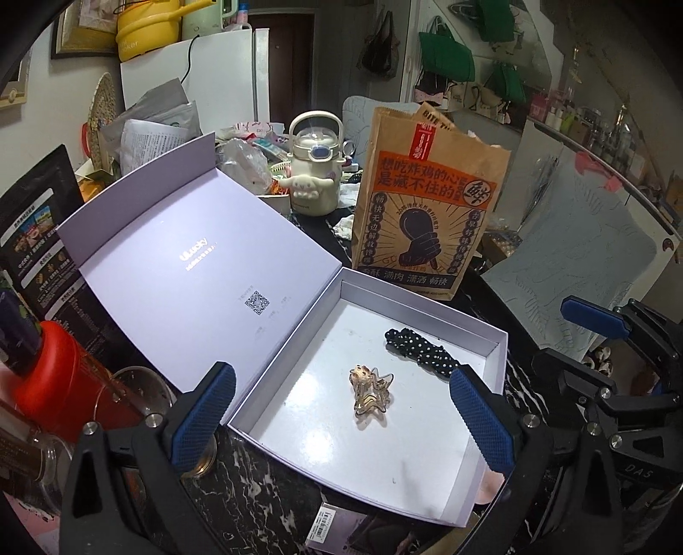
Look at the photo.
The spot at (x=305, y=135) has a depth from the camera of 38.9 centimetres.
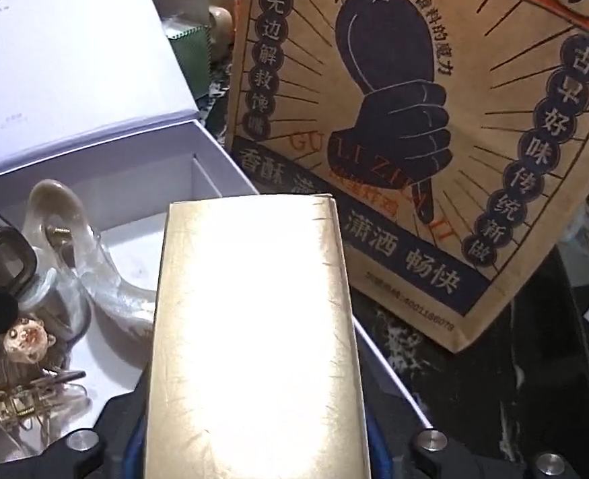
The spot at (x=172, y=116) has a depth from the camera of 19.0 centimetres.
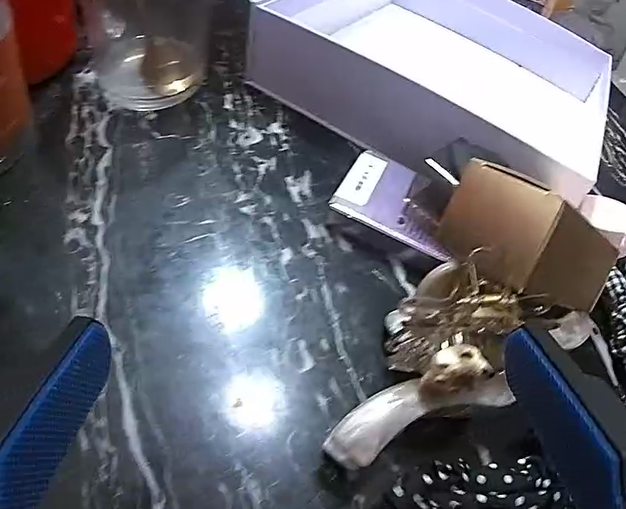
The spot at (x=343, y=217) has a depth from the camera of 24.0 centimetres.
